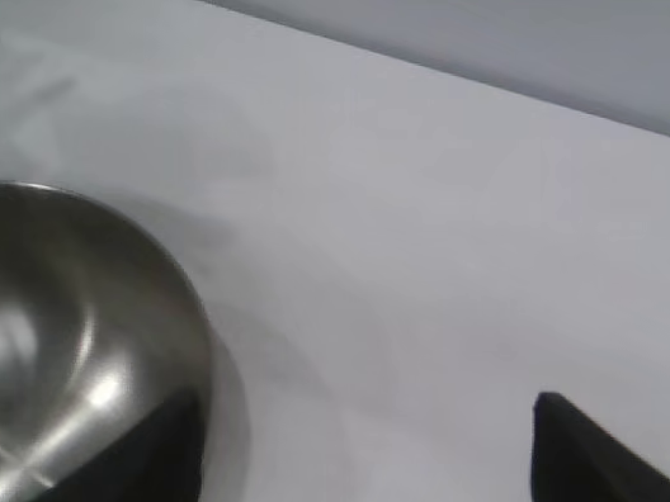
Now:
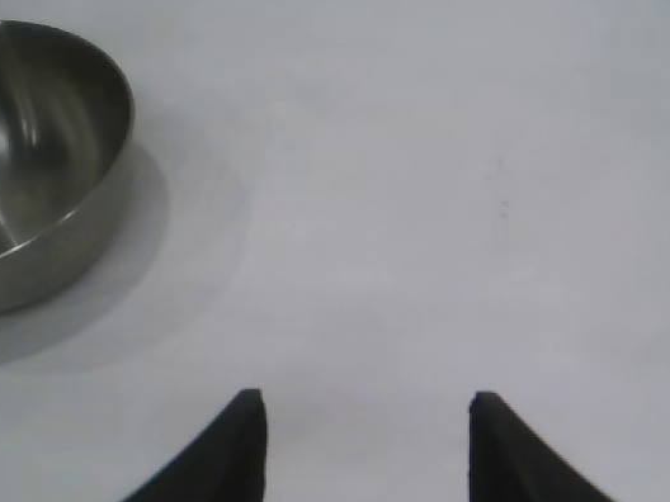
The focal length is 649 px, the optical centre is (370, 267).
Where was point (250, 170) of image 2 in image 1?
[359, 467]
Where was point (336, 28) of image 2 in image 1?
[522, 226]
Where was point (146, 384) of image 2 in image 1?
out of view
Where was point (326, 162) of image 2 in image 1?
[467, 481]
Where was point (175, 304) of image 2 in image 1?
out of view
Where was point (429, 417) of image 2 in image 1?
out of view
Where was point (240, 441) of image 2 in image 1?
on the gripper
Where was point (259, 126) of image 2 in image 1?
[386, 384]
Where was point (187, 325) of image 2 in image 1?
out of view
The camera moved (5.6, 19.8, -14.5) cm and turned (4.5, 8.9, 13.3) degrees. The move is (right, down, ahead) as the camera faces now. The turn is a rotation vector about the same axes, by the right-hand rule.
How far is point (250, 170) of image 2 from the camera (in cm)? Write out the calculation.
Same point in image 1: (359, 467)
Lens distortion: small
Corrected for the turn = (359, 467) rotated by (-4.5, -8.9, -13.3) degrees = (311, 535)
Parallax in y = 535 - 170 = 365 px
Pixels from centre = 535 - 267 = 268 px
Depth = (focal length * move down - pixels from centre * move ahead) / parallax = (649 * 19.8 - 268 * (-14.5)) / 365 = (12850.2 - (-3886)) / 365 = 16736.2 / 365 = 45.9 cm
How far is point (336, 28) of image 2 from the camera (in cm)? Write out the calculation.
Same point in image 1: (522, 226)
Lens distortion: small
Corrected for the turn = (522, 226) rotated by (-4.5, -8.9, -13.3) degrees = (412, 256)
Parallax in y = 256 - 28 = 228 px
Pixels from centre = 256 - 267 = -11 px
Depth = (focal length * move down - pixels from centre * move ahead) / parallax = (649 * 19.8 - (-11) * (-14.5)) / 228 = (12850.2 - 159.5) / 228 = 12690.7 / 228 = 55.7 cm
